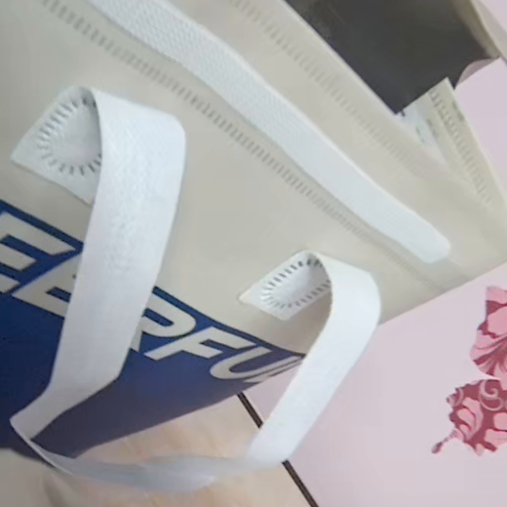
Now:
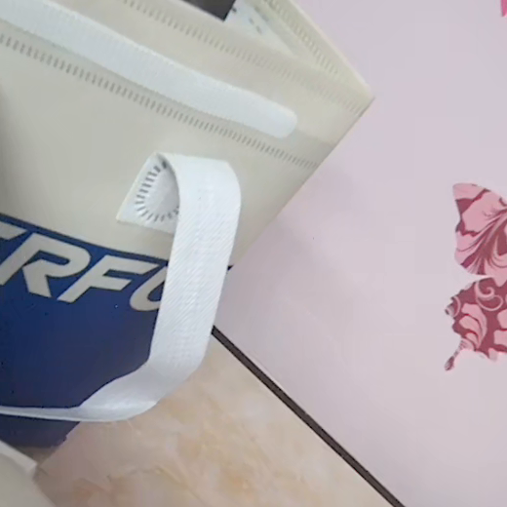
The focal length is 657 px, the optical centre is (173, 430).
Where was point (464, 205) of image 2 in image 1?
[492, 307]
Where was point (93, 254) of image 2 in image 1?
[198, 323]
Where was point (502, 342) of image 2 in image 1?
[491, 441]
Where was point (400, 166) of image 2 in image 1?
hidden
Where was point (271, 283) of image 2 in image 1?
hidden
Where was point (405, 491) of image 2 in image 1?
out of view
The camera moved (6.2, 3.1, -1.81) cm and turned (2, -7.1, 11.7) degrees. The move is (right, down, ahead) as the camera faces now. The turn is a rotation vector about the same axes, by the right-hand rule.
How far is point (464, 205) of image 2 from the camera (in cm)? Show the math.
Match in image 1: (492, 307)
Lens distortion: small, but non-square pixels can throw off triangulation
Depth by eye ≈ 46.4 cm
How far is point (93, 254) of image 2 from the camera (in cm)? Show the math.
Match in image 1: (198, 323)
Lens distortion: small, but non-square pixels can throw off triangulation
Depth by eye ≈ 25.4 cm
